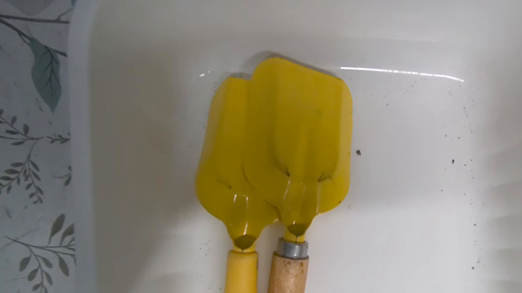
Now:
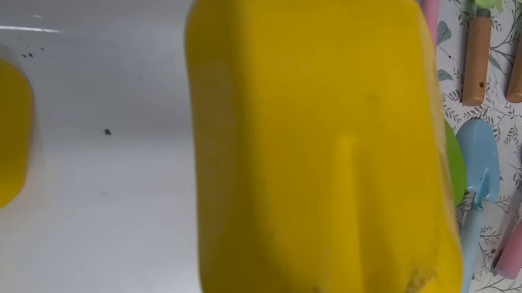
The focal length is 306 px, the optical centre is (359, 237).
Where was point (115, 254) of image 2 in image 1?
[351, 262]
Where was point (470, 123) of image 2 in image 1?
out of view
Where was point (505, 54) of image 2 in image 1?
out of view
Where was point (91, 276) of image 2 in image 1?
[332, 279]
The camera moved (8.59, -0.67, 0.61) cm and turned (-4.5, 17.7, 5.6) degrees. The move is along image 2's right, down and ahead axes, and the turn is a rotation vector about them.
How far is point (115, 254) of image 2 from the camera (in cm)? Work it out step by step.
In image 1: (351, 262)
Lens distortion: small
With the camera's turn undone = (351, 262) rotated by (4.5, -17.7, -5.6) degrees = (254, 244)
Disparity in x = 254 - 115 = 139 px
Pixels from centre = 254 - 359 = -105 px
Depth = (focal length * move right - pixels from centre * move ahead) / disparity = (306 * 8.59 - (-105) * 0.61) / 139 = (2628.54 - (-64.05)) / 139 = 2692.59 / 139 = 19.4 cm
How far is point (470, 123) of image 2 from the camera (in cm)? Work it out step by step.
In image 1: out of view, so can't triangulate
Depth: about 33.9 cm
